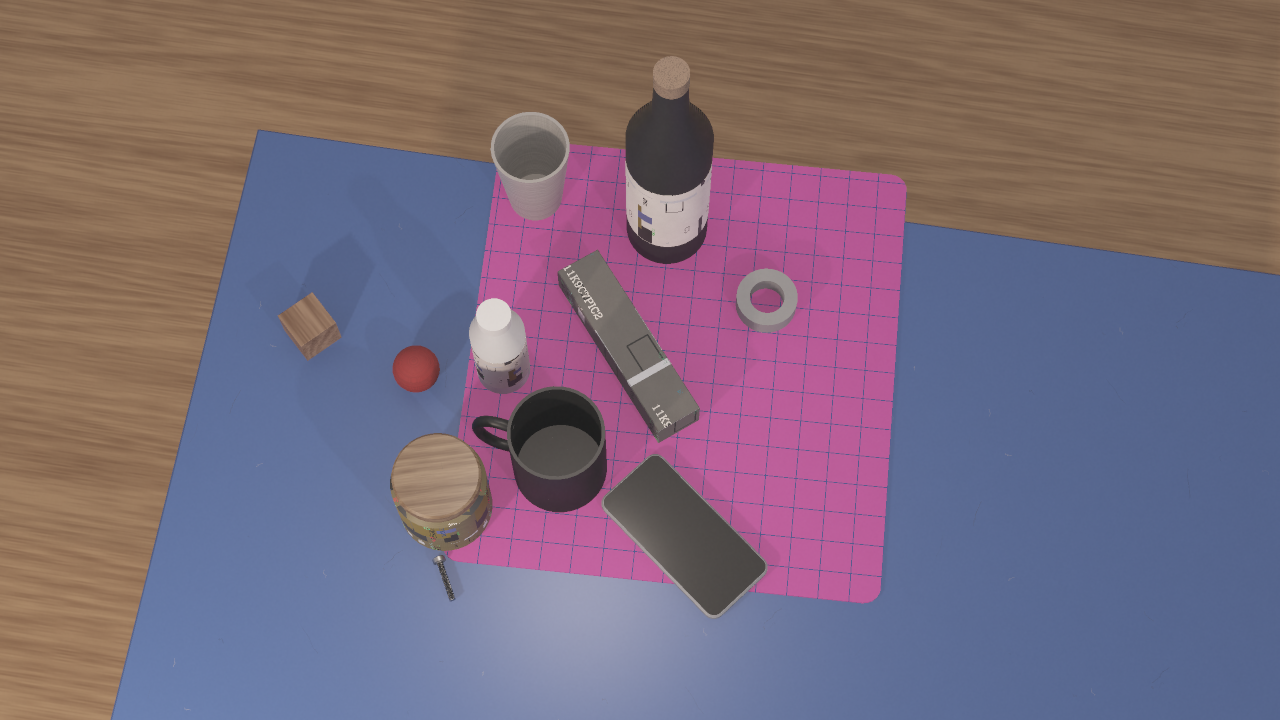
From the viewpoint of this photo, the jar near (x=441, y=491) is 169 centimeters away.
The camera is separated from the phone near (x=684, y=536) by 177 centimeters.
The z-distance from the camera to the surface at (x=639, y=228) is 182 centimeters.
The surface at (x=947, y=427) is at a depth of 181 centimeters.
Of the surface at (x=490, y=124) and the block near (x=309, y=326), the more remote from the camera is the surface at (x=490, y=124).
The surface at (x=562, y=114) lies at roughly 267 centimeters from the camera.
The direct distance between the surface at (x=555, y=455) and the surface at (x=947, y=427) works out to 36 centimeters.
